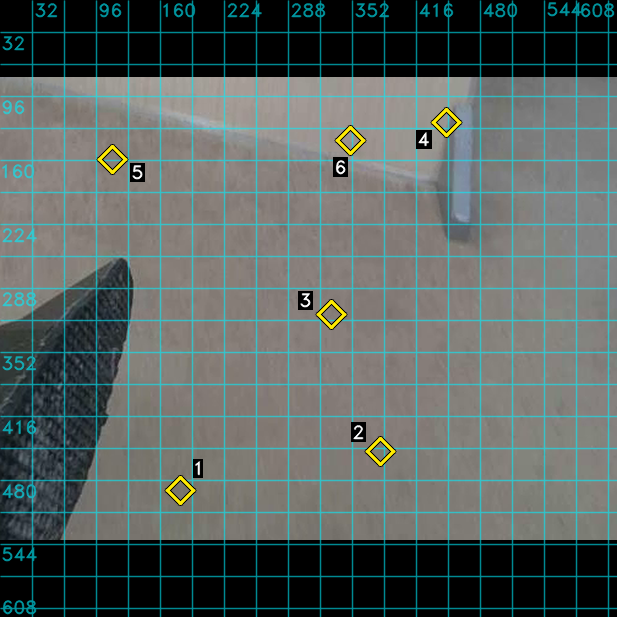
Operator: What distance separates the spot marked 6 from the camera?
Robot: The camera is 998 mm from the spot marked 6.
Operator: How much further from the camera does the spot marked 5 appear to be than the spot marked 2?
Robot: The gap is 282 mm.
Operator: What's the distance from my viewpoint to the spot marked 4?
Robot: 972 mm, roughly.
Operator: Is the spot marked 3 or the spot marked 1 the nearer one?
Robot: I'd say the spot marked 1.
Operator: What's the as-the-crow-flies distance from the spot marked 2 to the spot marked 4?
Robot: Around 531 mm.
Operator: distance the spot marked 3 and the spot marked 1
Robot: approx 269 mm
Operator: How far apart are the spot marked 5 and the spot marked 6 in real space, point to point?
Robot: It comes to 383 mm.
